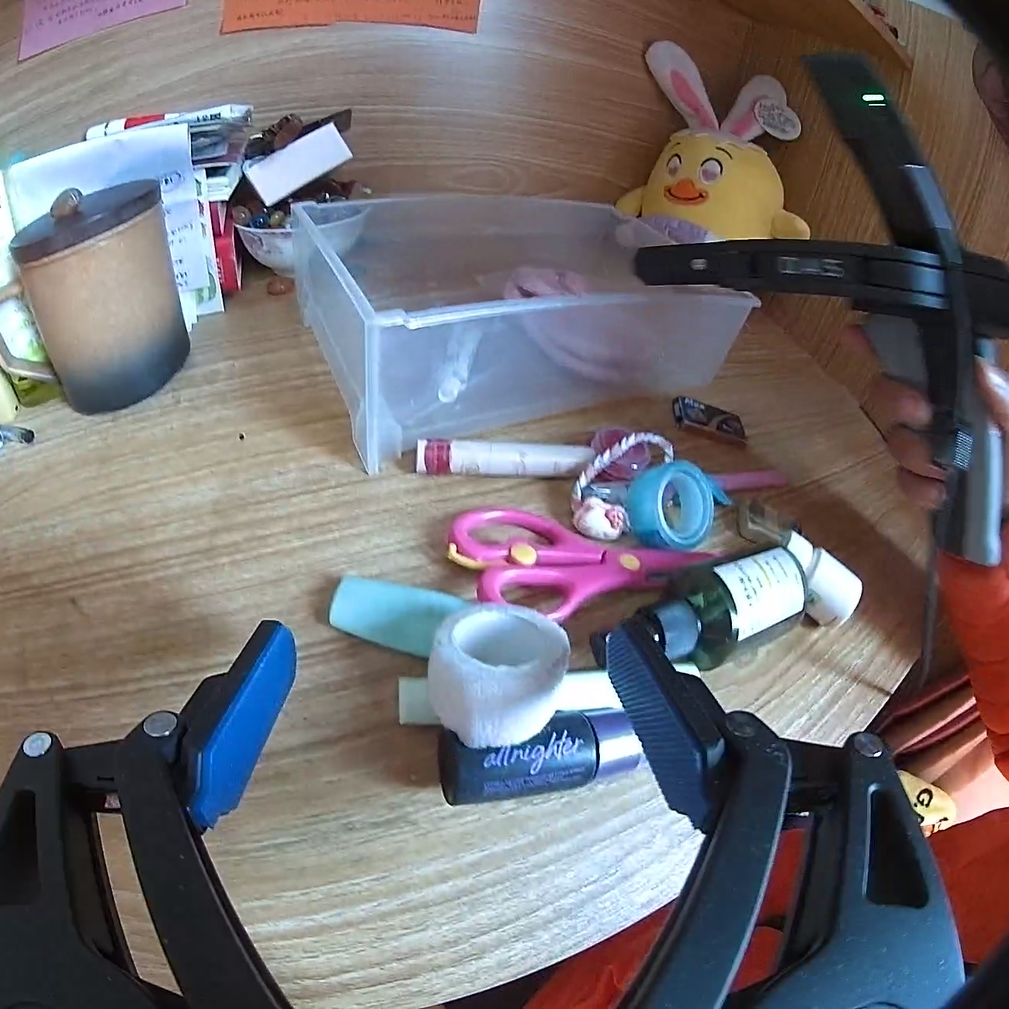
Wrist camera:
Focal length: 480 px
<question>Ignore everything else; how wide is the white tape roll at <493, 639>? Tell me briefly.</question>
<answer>Around 3.5 centimetres, I'd say.</answer>
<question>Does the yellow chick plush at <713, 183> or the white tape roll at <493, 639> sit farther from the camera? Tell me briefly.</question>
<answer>Looks like the yellow chick plush.</answer>
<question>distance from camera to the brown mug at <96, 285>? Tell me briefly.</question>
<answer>Looks like 16.3 centimetres.</answer>
